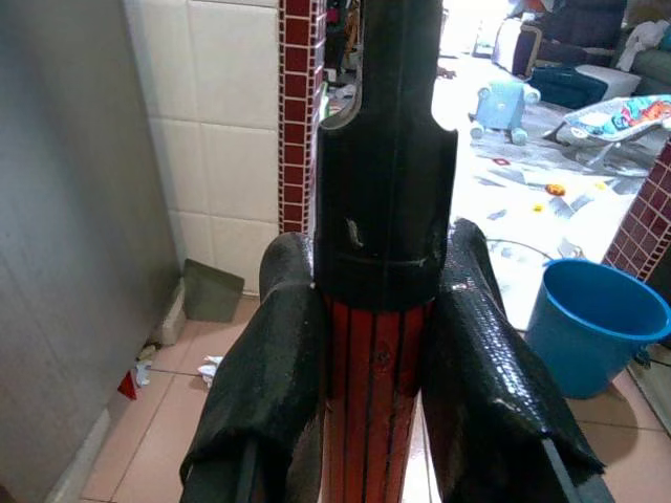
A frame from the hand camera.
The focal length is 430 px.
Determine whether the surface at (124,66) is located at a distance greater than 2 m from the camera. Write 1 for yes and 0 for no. 0
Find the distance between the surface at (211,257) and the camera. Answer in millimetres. About 1102 mm from the camera.
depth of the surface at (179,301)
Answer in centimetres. I'd estimate 103.3 cm.
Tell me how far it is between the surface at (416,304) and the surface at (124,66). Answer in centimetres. I'd say 85.3 cm.
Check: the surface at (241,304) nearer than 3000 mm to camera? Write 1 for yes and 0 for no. 1
